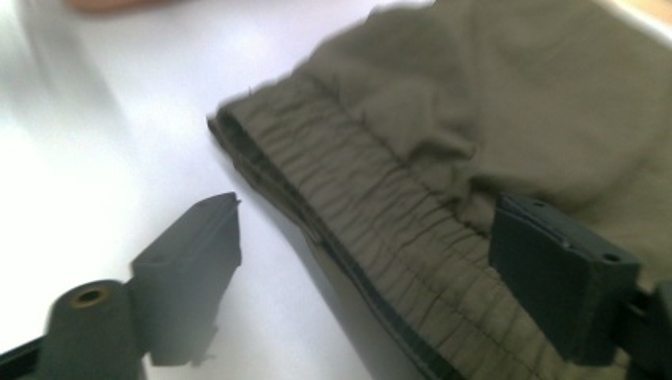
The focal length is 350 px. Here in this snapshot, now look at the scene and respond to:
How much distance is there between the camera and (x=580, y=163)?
15.0cm

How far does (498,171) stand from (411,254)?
0.051 m

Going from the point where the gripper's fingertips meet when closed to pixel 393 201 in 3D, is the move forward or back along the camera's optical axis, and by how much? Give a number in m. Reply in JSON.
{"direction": "forward", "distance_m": 0.028}

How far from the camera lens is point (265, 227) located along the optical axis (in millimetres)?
160

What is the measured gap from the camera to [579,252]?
2.67 inches

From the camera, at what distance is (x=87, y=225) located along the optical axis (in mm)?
160

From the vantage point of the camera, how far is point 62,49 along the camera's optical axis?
0.231 meters

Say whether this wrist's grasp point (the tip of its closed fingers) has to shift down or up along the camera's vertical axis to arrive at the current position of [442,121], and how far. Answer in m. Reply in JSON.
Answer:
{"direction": "up", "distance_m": 0.037}

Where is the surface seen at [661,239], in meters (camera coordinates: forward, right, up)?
(0.136, 0.130, -0.020)

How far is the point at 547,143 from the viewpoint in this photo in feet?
0.512

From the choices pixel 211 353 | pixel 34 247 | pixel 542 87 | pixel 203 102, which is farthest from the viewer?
pixel 203 102

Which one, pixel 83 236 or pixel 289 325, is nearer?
pixel 289 325

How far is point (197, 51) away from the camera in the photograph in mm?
234

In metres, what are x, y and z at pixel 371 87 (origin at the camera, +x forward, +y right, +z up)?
(0.164, 0.017, 0.049)

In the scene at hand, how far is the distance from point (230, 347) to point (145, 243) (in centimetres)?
6.3

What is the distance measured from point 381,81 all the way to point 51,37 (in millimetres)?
238

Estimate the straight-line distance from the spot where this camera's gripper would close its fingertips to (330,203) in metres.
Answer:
0.025

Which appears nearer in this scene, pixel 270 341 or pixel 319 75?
pixel 270 341

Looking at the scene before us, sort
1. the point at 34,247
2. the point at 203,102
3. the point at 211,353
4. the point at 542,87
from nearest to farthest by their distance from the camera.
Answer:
the point at 211,353 → the point at 34,247 → the point at 542,87 → the point at 203,102

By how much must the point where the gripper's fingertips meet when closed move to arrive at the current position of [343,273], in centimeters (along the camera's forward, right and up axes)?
(2.5, -0.6, -2.7)

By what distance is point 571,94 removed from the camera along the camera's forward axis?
18.2cm

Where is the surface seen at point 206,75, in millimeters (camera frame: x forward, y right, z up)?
(220, -82, 73)

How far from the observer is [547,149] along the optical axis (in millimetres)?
154

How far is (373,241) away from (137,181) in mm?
125

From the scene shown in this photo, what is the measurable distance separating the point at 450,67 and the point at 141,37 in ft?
0.694

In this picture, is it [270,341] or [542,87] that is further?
[542,87]

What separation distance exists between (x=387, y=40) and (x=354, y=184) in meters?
0.087
